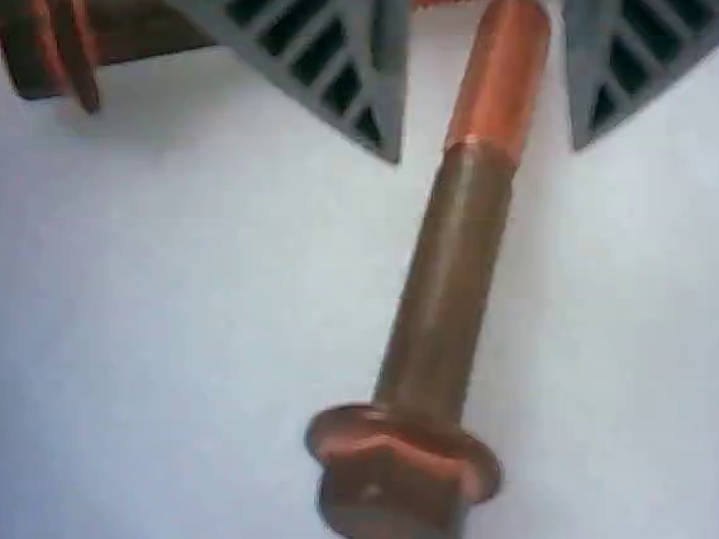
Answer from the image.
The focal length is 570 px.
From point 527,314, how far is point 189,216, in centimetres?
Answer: My estimate is 10.1cm.
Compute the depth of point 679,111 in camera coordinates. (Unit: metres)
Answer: 0.139m, roughly.
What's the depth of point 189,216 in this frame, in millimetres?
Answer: Point 189,216 sits about 150mm away.
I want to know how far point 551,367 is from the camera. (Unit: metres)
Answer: Maybe 0.186m.
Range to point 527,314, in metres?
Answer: Point 527,314 sits about 0.173m away.
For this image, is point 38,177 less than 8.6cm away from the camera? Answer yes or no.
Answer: no
